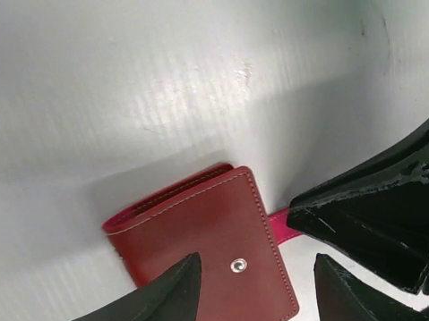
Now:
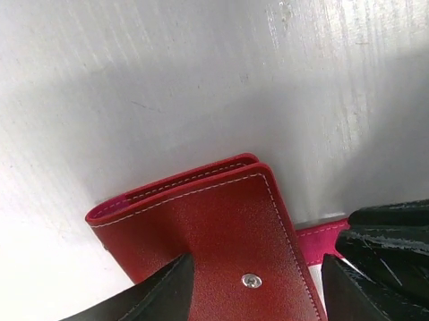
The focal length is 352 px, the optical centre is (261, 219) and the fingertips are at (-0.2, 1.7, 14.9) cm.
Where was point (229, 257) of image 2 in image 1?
[221, 247]
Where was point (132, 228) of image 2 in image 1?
[143, 232]
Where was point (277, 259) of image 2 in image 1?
[257, 243]
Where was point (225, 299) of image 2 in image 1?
[217, 287]
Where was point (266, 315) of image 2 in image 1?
[250, 295]
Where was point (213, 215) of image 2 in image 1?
[209, 212]
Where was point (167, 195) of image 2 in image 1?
[173, 200]
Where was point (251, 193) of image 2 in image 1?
[237, 189]
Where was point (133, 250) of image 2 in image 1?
[142, 253]
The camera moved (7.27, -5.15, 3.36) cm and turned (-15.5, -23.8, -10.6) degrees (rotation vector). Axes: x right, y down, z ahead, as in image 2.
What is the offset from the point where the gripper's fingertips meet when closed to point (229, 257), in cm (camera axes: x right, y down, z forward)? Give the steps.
In image 1: (221, 247)
Lens distortion: small
With the camera's turn undone = (221, 247) rotated by (15.5, 23.8, 10.6) degrees = (376, 155)
Parallax in x = 376 - 229 = 147 px
Pixels from centre = 376 - 261 = 115 px
Depth = (focal length · move right - pixels from centre · move ahead) / parallax = (352 · 7.27 - 115 · 3.36) / 147 = (2559.04 - 386.4) / 147 = 2172.64 / 147 = 14.8 cm
Right of the camera = (x - centre x) · depth / focal length = (229 - 261) · 14.8 / 352 = -1.3 cm
Down from the camera = (y - centre y) · depth / focal length = (257 - 219) · 14.8 / 352 = 1.6 cm
Offset = (right, down, depth) - fingertips = (-1.3, 1.6, 14.8) - (-0.2, 1.7, 14.9) = (-1.1, -0.1, -0.1) cm
Between the fingers? yes
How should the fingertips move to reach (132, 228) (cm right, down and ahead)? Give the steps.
In image 1: (143, 232)
Lens distortion: small
With the camera's turn undone = (143, 232) rotated by (15.5, 23.8, 10.6) degrees = (301, 128)
Parallax in x = 301 - 132 = 169 px
Pixels from centre = 301 - 261 = 40 px
Depth = (focal length · move right - pixels from centre · move ahead) / parallax = (352 · 7.27 - 40 · 3.36) / 169 = (2559.04 - 134.4) / 169 = 2424.64 / 169 = 14.3 cm
Right of the camera = (x - centre x) · depth / focal length = (132 - 261) · 14.3 / 352 = -5.2 cm
Down from the camera = (y - centre y) · depth / focal length = (228 - 219) · 14.3 / 352 = 0.4 cm
Offset = (right, down, depth) - fingertips = (-5.2, 0.4, 14.3) - (-0.2, 1.7, 14.9) = (-5.0, -1.3, -0.6) cm
Between the fingers? no
